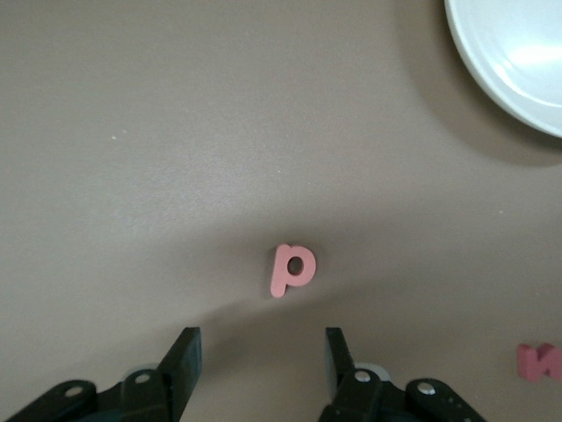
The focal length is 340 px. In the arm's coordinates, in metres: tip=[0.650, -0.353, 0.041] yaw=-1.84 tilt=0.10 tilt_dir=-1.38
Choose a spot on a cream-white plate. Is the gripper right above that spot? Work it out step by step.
Cream-white plate: at (518, 61)
Where the gripper would land: (260, 309)
Error right in the image: about 0.176 m
Error up in the image: about 0.159 m
Image right, in the arm's axes = (cos(yaw), sin(yaw)) = (cos(-1.84), sin(-1.84)) = (-0.266, -0.964)
Image up, in the arm's axes = (-sin(yaw), cos(yaw)) = (0.964, -0.266)
Move = error right * image right + error up * image up = 0.176 * (-0.266, -0.964) + 0.159 * (0.964, -0.266) = (0.106, -0.212) m
New position = tip + move = (0.650, -0.353) + (0.106, -0.212) = (0.756, -0.565) m
Distance to move = sqrt(0.106^2 + (-0.212)^2) = 0.237 m
Lined up (within 0.02 m)? 0.237 >= 0.02, so no
